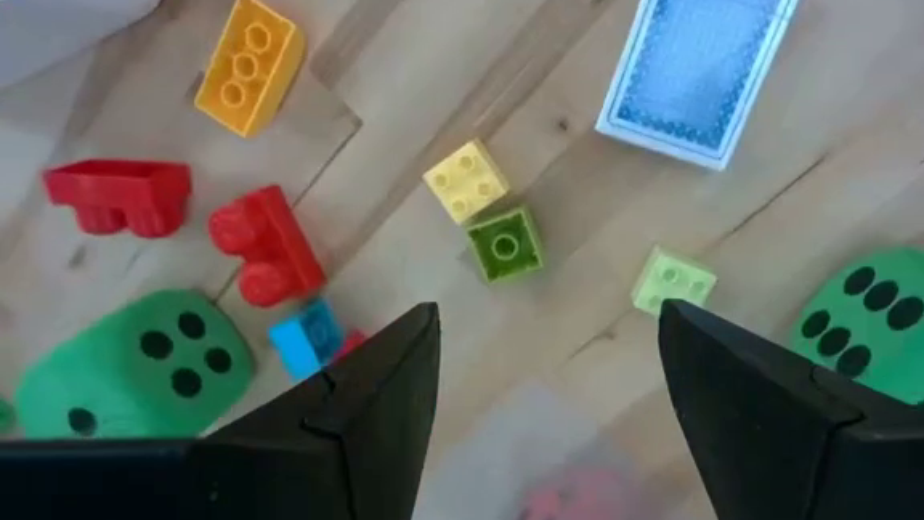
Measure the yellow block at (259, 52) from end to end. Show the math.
Real size ≈ 6.4 cm
Edges: (228, 126), (276, 13)
Size in the image = √((276 - 228)² + (126 - 13)²) = 123 px
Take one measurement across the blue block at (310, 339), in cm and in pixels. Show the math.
Real size ≈ 3.6 cm
Edges: (281, 357), (338, 323)
Size in the image = √((338 - 281)² + (357 - 323)²) = 66 px
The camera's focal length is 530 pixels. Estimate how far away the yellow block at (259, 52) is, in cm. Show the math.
Distance = focal length · real size / size in the image = 530 · 6.4 / 123 = 27.6 cm
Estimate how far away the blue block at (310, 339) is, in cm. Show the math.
Distance = focal length · real size / size in the image = 530 · 3.6 / 66 = 28.9 cm
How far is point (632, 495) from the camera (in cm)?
32.9
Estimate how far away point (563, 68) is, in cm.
26.6
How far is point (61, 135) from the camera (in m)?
0.308
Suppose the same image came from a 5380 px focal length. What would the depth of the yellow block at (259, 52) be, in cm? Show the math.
Distance = focal length · real size / size in the image = 5380 · 6.4 / 123 = 279.9 cm
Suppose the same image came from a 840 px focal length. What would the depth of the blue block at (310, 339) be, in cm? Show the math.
Distance = focal length · real size / size in the image = 840 · 3.6 / 66 = 45.8 cm
